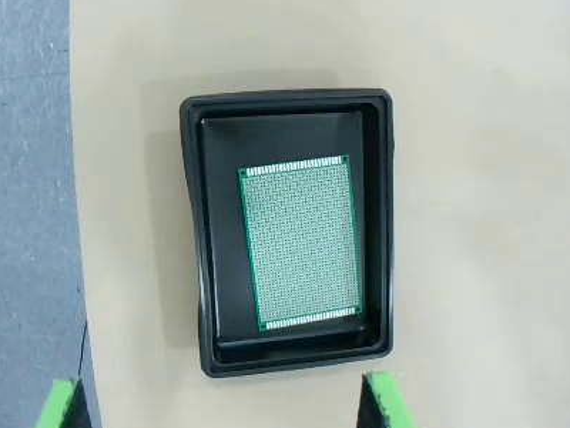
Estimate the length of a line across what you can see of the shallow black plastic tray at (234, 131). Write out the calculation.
True span ≈ 13.2 cm
Edges: (195, 236), (390, 225)
Span in the image = √((390 − 195)² + (236 − 225)²) = 195 px
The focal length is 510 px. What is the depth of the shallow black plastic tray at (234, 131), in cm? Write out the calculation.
Depth = focal length × true span ÷ span in the image = 510 × 13.2 ÷ 195 = 34.5 cm
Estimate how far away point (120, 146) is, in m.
0.340
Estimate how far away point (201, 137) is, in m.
0.336
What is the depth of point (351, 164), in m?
0.353
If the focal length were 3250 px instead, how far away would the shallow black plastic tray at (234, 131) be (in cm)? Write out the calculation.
Depth = focal length × true span ÷ span in the image = 3250 × 13.2 ÷ 195 = 220.0 cm
